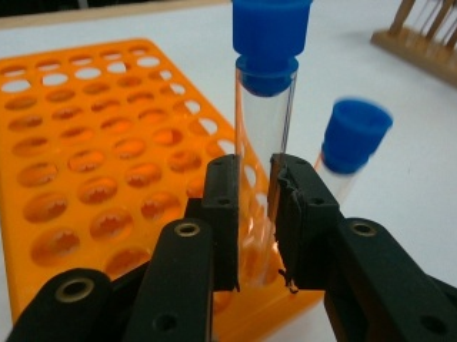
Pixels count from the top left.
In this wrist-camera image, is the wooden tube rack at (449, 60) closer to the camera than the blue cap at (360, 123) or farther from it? farther
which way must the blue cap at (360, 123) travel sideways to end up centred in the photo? left
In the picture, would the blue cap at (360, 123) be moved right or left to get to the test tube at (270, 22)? left
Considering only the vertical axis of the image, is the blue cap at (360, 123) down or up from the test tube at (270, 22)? down
